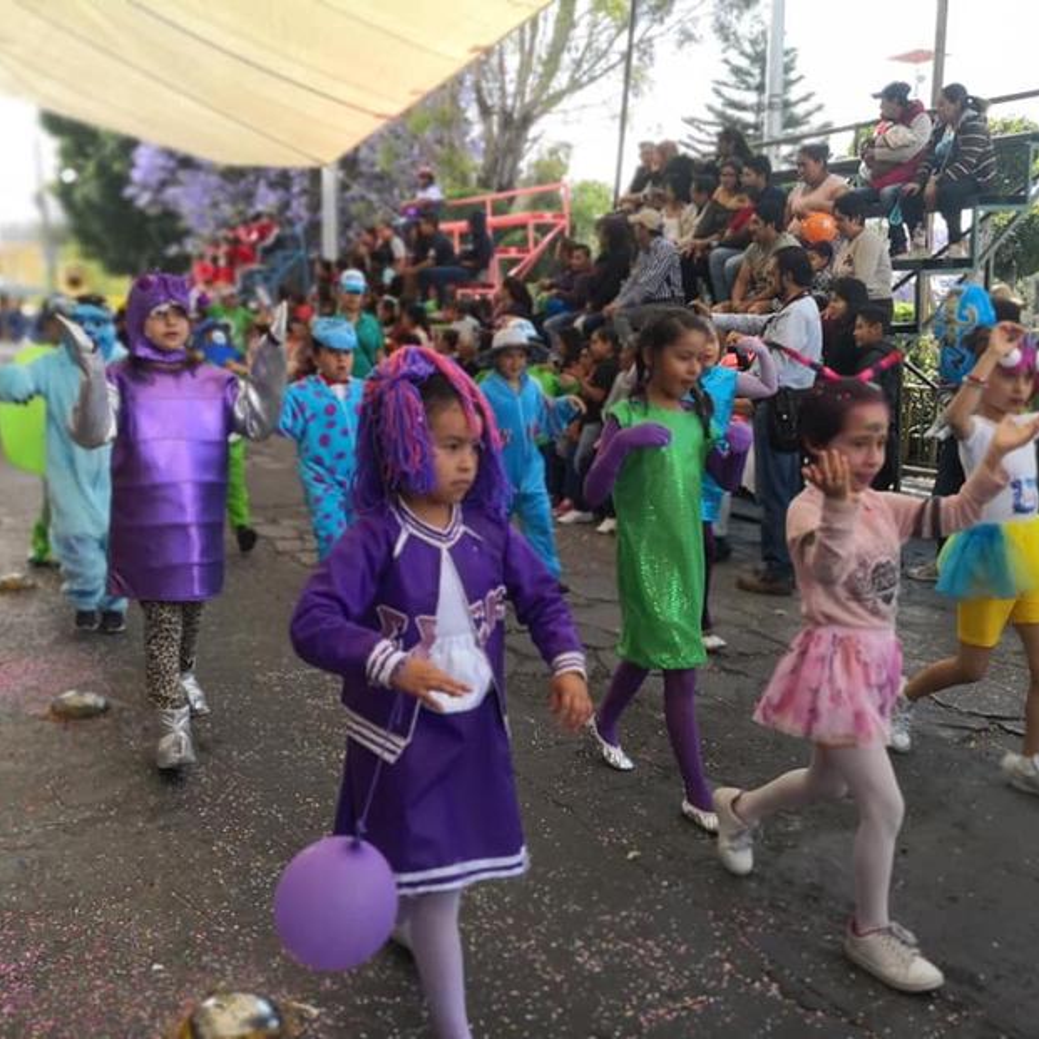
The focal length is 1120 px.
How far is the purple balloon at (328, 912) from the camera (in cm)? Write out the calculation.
Edges: (335, 835), (335, 972)
True span ≈ 25.7 cm
Apparent span = 972 − 835 = 137 px
Distance from the camera = focal length × true span / apparent span = 1120 × 25.7 / 137 = 210.1 cm
